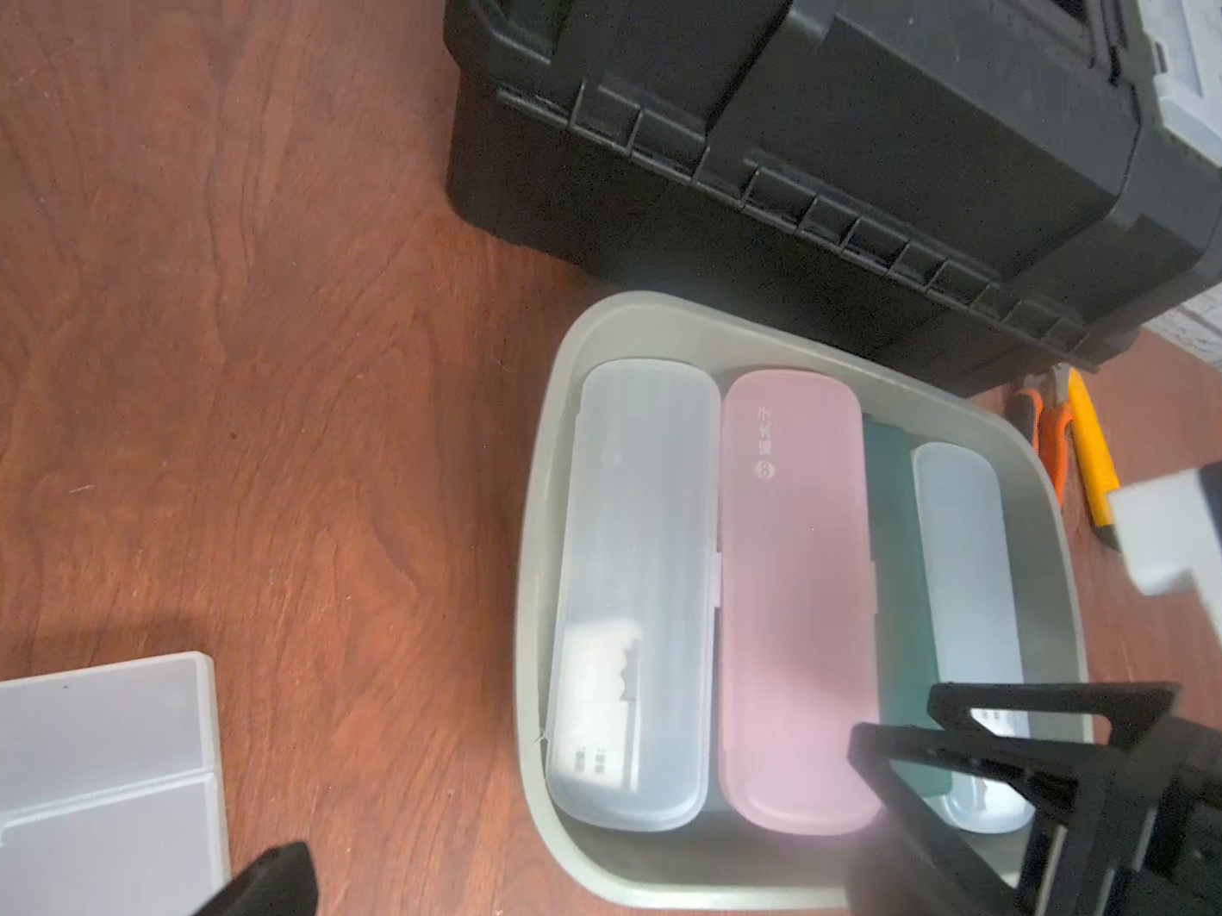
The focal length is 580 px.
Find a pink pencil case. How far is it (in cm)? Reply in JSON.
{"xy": [798, 572], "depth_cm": 29.9}
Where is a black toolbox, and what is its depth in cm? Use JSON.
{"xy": [913, 181], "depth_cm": 26.4}
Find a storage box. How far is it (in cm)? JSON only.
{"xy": [717, 863], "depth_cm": 25.1}
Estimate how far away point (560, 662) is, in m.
0.273
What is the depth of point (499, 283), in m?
0.326
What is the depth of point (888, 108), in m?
0.235
